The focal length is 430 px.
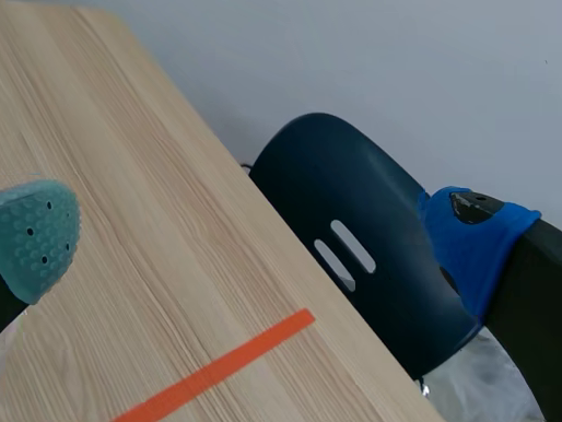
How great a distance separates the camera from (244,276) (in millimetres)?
508

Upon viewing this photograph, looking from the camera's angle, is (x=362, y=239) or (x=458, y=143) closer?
(x=362, y=239)

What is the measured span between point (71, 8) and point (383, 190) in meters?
0.610

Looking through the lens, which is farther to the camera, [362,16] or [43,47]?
[362,16]

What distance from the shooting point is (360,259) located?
73.8 centimetres

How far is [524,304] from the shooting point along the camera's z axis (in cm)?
8.6

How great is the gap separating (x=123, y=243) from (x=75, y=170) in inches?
4.51

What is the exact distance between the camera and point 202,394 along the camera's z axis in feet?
1.319

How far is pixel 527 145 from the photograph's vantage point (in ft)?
3.436

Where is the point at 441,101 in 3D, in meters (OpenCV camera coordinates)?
(0.380, -0.261, 0.991)

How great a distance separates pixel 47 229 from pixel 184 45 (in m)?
0.950

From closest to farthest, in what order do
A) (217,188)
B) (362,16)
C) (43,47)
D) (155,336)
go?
(155,336) → (217,188) → (43,47) → (362,16)

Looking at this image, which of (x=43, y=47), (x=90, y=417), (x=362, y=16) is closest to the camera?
(x=90, y=417)

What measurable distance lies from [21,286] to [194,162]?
0.514 m

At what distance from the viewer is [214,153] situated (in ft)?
2.062

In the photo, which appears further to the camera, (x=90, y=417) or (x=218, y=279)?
(x=218, y=279)

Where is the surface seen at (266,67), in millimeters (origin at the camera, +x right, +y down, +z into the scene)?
(-34, -332, 973)

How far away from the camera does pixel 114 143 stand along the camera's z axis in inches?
21.97

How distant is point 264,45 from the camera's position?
3.111 ft

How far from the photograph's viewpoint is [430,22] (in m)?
0.862

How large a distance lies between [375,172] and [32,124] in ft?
1.593

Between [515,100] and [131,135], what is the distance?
85.0 cm

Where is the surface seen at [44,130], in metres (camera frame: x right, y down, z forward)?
(-0.290, -0.099, 0.523)
